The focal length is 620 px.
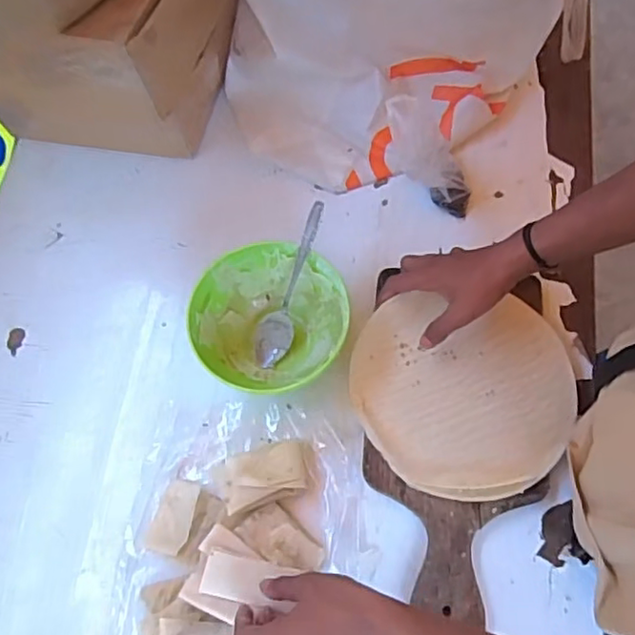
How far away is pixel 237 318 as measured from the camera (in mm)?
634

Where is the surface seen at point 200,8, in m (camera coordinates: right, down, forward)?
(-0.119, -0.316, 0.632)

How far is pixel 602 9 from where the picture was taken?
170.7 centimetres

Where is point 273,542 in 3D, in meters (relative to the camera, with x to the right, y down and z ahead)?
(-0.039, 0.199, 0.550)

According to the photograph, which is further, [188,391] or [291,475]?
[188,391]

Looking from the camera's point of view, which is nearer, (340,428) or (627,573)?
(627,573)

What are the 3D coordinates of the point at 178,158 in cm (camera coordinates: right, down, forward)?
(-16.4, -18.8, 73.2)

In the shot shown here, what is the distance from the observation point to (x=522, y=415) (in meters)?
0.579

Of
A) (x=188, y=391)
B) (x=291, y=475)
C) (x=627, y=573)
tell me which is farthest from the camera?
(x=188, y=391)

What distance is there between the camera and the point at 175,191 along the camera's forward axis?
0.722 meters

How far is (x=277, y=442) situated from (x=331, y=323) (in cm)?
12.8

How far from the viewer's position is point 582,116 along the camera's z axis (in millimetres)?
780

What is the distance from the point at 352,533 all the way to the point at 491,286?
25.5 cm

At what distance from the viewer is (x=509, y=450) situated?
1.866 ft

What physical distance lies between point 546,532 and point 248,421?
29.4 cm

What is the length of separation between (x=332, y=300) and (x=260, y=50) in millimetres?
308

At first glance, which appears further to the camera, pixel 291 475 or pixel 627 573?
pixel 291 475

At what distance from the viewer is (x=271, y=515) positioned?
1.853ft

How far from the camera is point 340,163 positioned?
714 millimetres

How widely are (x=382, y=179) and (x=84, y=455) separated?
432 mm

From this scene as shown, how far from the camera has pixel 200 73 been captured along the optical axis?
0.687 metres

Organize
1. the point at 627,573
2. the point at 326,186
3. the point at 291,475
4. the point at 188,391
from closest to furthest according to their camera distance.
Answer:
the point at 627,573, the point at 291,475, the point at 188,391, the point at 326,186

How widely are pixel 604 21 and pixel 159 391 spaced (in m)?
1.671
